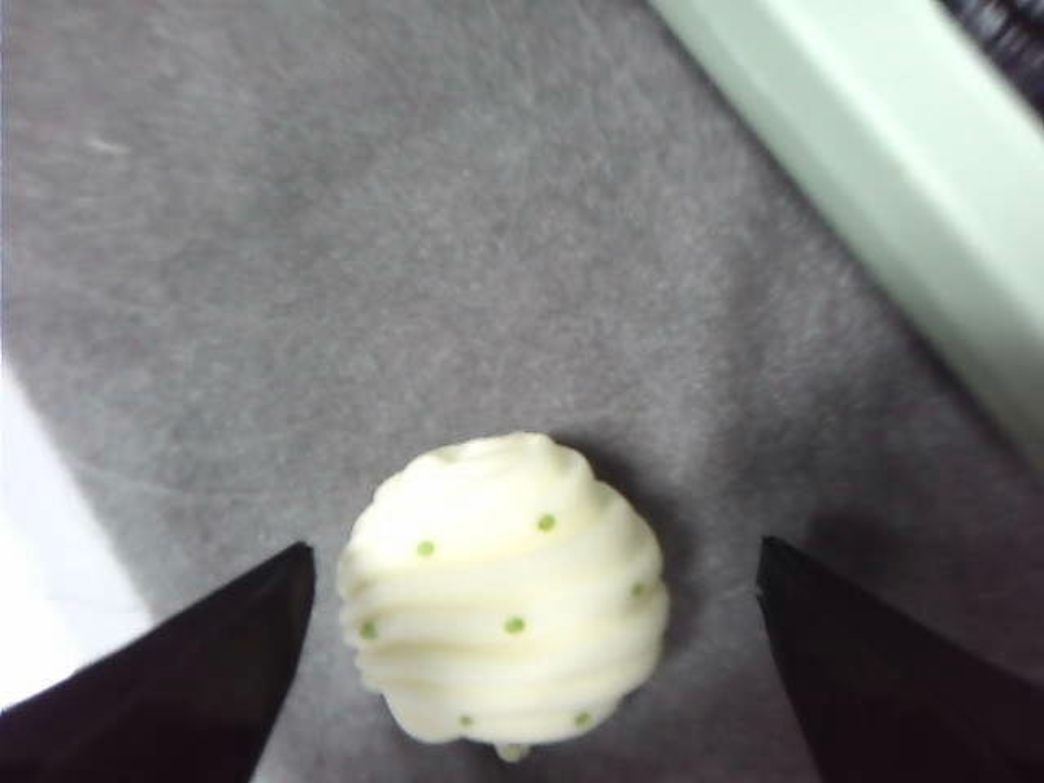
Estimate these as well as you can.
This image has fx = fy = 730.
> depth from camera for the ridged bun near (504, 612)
4.5 inches, roughly.
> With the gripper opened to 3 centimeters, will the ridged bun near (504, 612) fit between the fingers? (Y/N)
N
